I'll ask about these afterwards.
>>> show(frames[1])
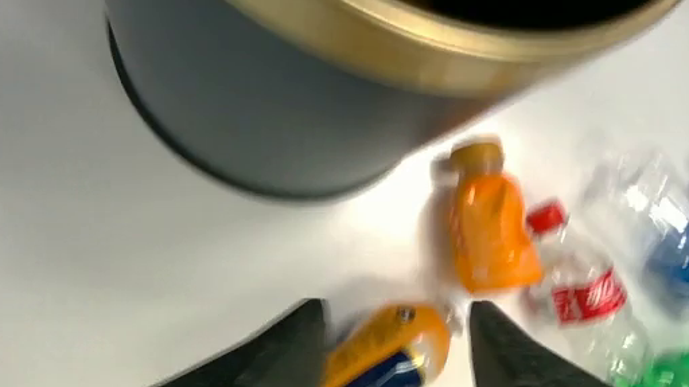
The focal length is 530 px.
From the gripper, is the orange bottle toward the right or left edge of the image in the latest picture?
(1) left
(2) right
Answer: (2)
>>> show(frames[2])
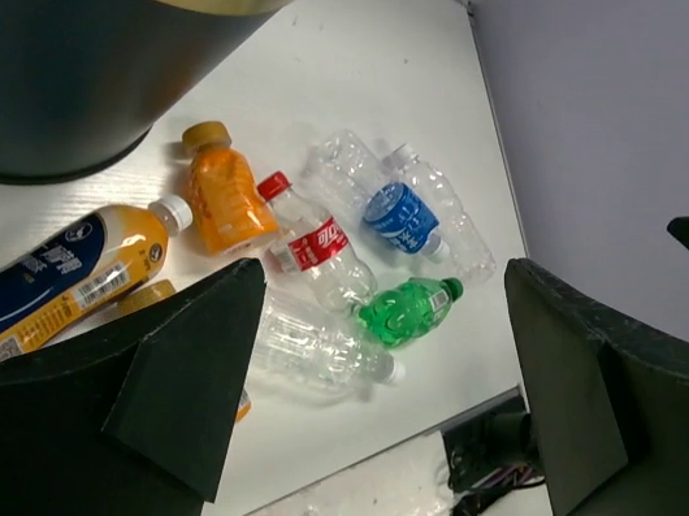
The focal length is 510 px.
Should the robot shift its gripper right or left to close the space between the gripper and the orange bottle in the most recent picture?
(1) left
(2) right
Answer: (1)
